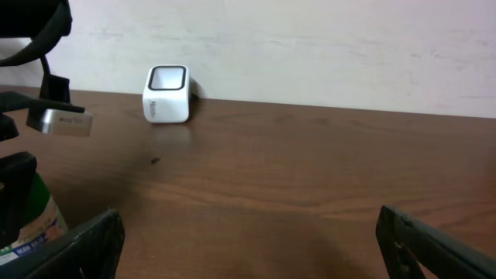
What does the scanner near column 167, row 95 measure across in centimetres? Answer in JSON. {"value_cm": 9.0}
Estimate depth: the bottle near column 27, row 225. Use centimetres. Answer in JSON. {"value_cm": 21.4}
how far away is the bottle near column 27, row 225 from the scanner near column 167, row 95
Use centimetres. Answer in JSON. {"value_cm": 30.9}
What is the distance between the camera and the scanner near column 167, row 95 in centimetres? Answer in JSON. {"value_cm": 47.8}
